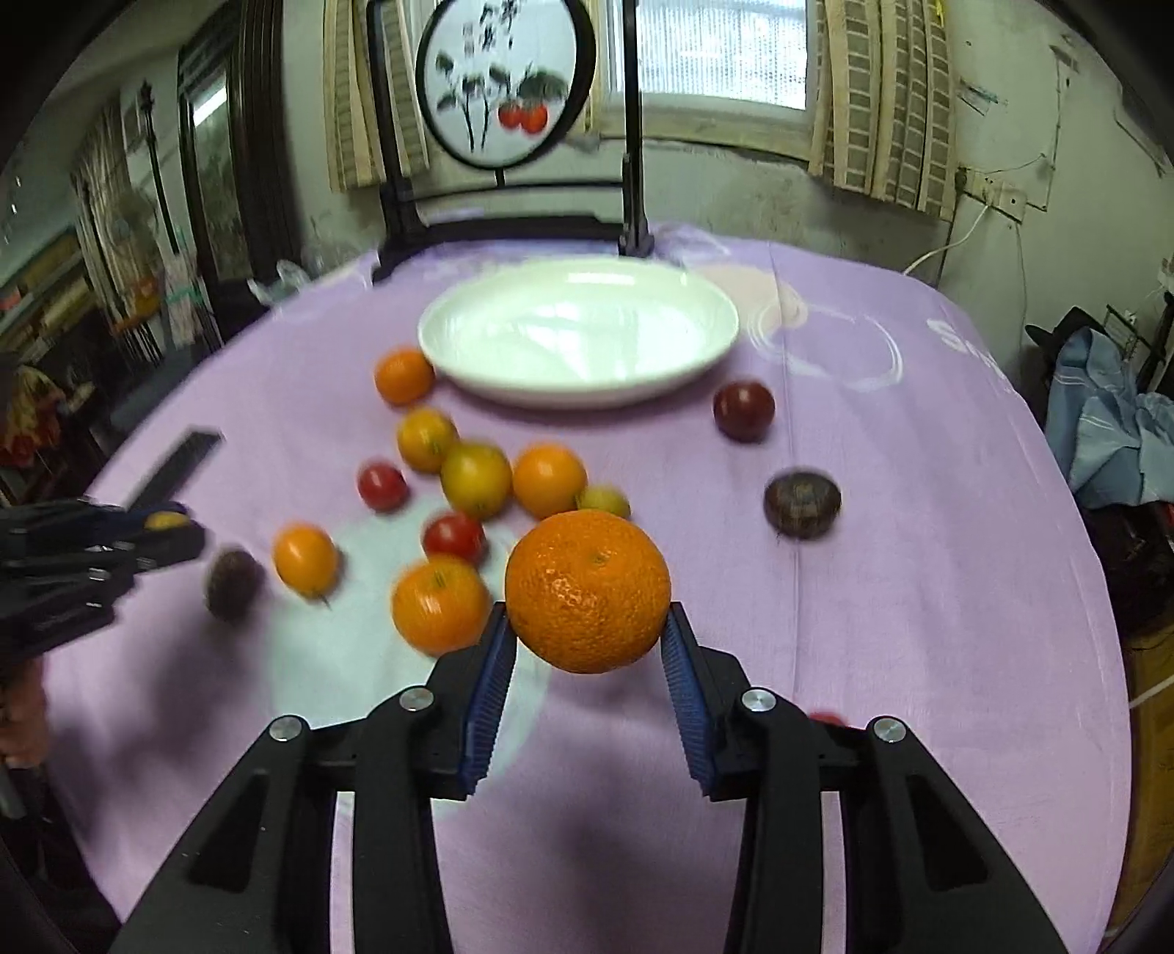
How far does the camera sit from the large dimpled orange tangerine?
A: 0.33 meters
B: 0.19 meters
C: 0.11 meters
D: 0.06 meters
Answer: C: 0.11 meters
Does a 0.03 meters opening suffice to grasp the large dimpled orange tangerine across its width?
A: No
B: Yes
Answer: A: No
